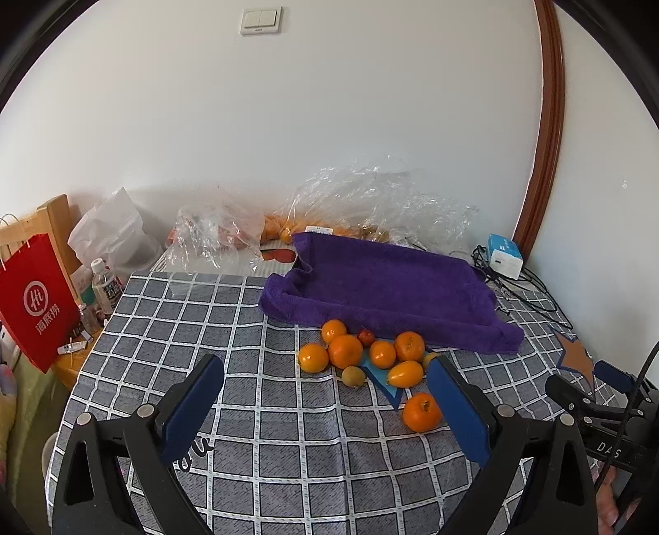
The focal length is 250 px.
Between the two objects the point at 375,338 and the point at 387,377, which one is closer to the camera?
the point at 387,377

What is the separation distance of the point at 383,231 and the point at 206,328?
38.4 cm

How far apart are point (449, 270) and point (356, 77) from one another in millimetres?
459

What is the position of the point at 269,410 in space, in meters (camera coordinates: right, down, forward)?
(-0.056, 0.124, 0.226)

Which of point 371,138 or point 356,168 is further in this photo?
point 371,138

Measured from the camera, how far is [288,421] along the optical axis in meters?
0.22

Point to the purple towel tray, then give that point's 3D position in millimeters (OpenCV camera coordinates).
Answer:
[387, 288], at (102, 4, 413)

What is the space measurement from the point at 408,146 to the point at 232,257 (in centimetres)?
45.3

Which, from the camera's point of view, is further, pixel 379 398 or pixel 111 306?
pixel 111 306

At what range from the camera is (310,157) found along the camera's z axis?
0.51 meters

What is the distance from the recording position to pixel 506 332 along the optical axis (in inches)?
11.81

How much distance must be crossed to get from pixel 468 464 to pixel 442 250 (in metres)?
0.47

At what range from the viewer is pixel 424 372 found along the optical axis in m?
0.28

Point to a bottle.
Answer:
[105,288]

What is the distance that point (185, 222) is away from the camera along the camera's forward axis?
405mm

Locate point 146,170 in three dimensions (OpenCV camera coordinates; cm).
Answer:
(-45.8, -29.4, 47.8)

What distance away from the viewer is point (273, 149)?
19.49 inches

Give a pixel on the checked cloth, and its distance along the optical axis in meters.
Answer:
(255, 416), 0.220 meters

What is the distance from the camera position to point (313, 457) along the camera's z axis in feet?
0.62

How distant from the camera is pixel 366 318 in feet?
1.03
